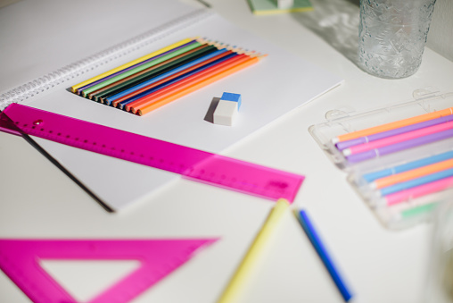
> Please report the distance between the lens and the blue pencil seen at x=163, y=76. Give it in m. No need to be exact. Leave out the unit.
0.92
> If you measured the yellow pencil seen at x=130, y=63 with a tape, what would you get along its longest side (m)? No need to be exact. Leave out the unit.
0.16
